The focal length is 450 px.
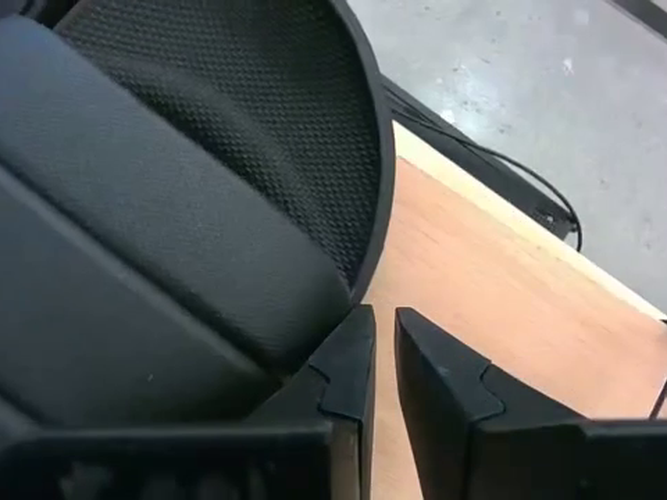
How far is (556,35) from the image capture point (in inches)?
46.62

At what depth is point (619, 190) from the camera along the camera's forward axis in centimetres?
112.0

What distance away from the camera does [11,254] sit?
0.349ft

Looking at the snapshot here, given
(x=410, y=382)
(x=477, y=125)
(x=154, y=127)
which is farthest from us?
(x=477, y=125)

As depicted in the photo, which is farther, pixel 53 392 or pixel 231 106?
pixel 231 106

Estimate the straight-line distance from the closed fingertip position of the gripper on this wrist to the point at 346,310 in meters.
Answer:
0.015

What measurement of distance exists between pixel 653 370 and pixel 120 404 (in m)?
0.147

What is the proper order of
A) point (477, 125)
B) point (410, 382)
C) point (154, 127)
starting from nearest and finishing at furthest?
point (410, 382) → point (154, 127) → point (477, 125)

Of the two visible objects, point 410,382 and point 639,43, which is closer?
point 410,382

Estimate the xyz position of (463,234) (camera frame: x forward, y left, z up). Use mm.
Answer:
(137, -39, 5)

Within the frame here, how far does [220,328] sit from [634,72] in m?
1.438

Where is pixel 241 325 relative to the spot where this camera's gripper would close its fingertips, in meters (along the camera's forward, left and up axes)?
(0.000, 0.036, 0.001)

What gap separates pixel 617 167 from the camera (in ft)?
3.710

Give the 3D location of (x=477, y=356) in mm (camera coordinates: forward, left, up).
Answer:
(79, -25, -19)

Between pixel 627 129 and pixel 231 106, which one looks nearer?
pixel 231 106

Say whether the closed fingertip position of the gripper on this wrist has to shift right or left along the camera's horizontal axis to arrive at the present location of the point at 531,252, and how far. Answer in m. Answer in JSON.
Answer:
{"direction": "right", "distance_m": 0.045}

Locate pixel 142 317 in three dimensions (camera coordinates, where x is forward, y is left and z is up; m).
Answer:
(0.107, 0.044, -0.016)

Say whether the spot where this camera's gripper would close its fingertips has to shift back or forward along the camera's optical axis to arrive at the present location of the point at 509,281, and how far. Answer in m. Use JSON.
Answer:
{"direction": "forward", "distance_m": 0.026}

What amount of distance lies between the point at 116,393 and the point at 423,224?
0.304 feet

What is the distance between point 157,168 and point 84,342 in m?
0.044

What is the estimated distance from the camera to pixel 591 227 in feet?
3.611

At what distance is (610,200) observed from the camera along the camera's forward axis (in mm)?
1115

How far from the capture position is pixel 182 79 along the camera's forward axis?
0.417 feet

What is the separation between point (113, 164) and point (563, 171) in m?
1.205

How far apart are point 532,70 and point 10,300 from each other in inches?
51.47

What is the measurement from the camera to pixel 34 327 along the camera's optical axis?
107 millimetres

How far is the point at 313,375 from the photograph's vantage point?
7.1cm
